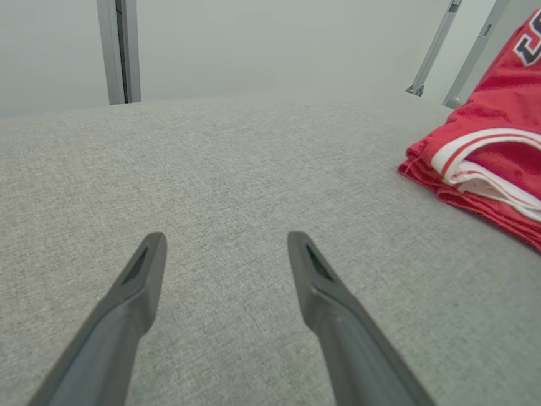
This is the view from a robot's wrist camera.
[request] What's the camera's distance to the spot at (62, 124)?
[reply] About 9.3 in
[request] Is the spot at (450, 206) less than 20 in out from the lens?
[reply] Yes
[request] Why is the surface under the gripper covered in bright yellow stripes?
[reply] It isn't striped; the surface is a plain, speckled grey.
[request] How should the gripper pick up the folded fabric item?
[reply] Pinch a folded edge gently and lift slowly.
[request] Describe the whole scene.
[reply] Two grey gripper fingers reach over a mostly empty, speckled grey surface. A folded red piece of clothing with white trim lies at the right edge, partly out of view. Pale panels and metal frame posts stand in the background.
